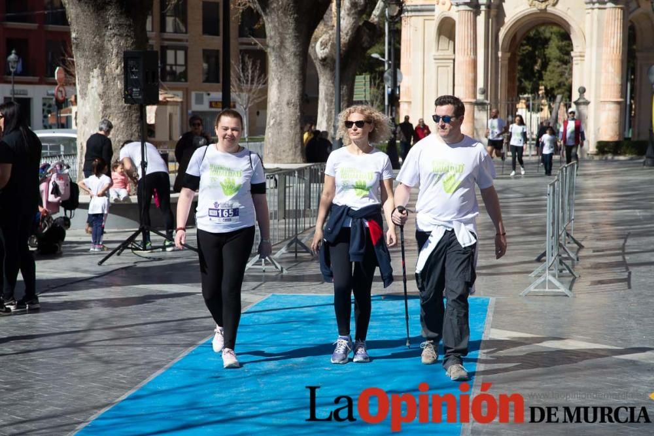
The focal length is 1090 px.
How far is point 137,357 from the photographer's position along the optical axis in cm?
812

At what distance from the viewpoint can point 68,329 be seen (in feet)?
30.2

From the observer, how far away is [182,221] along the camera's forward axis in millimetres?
7898

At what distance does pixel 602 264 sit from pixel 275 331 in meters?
5.44

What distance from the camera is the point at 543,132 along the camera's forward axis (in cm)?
3441

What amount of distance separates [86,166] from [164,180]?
1.45 meters

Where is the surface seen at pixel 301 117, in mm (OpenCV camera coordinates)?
(-642, -2566, 27688)

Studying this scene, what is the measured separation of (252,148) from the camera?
49625mm

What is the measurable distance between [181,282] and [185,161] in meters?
3.35

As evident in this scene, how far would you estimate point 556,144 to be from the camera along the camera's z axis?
37.7m

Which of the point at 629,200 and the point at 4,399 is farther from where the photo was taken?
the point at 629,200

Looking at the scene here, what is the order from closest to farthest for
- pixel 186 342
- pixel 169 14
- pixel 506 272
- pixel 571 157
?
pixel 186 342, pixel 506 272, pixel 571 157, pixel 169 14

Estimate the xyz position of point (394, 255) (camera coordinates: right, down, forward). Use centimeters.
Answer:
(87, 49, 1410)

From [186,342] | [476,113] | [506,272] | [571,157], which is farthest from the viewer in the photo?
[476,113]

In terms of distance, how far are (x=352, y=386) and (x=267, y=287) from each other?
473 centimetres

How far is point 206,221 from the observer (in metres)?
7.66

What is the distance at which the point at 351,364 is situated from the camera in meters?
7.78

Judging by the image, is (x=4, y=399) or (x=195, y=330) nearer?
(x=4, y=399)

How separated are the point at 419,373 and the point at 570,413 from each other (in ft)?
4.40

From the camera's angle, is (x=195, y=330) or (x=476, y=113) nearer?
(x=195, y=330)

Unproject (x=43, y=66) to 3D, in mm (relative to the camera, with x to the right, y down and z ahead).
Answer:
(-18459, -9879, 70750)

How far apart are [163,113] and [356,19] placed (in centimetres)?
1638

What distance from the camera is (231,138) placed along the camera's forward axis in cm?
768
